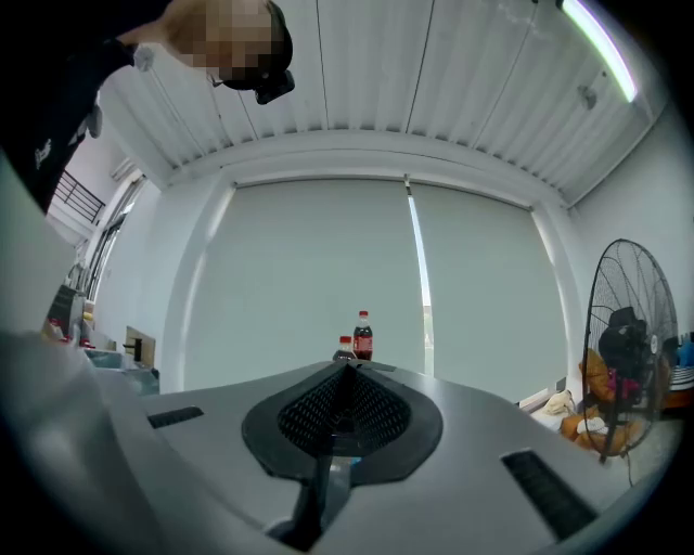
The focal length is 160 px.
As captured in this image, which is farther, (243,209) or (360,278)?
(243,209)

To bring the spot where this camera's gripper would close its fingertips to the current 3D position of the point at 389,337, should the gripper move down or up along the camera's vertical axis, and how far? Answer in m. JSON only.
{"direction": "down", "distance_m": 0.285}

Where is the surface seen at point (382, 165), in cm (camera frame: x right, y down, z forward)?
(29.2, -100.6, 124.4)

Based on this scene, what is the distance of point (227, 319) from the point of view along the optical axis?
0.94 m

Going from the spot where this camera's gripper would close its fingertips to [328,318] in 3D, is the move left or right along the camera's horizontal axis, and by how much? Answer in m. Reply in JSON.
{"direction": "left", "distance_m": 0.117}

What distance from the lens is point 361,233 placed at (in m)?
1.14

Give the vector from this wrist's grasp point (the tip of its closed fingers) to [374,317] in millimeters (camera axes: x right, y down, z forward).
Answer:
(160, 167, 845)

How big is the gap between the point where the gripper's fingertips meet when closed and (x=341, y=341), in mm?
296

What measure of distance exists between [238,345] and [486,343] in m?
1.64

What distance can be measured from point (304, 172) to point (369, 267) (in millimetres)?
1064

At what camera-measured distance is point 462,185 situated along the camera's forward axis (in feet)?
4.20

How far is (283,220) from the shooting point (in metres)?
1.18

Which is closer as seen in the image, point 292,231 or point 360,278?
point 360,278

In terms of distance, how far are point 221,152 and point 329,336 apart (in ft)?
6.66

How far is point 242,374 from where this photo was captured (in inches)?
32.70

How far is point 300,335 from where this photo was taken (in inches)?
36.10

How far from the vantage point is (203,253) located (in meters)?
1.08

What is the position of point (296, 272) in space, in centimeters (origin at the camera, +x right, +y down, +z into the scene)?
(-34.3, -4.9, 104.1)

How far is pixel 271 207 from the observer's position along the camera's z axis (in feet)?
4.05

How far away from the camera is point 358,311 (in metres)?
0.96

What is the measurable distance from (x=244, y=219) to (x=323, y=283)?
3.021 feet

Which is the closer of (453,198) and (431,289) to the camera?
(431,289)

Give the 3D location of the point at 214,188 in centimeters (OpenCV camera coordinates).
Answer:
(-120.7, -82.7, 110.2)

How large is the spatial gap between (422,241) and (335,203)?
73.2 centimetres

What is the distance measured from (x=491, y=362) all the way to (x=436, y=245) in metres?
0.92
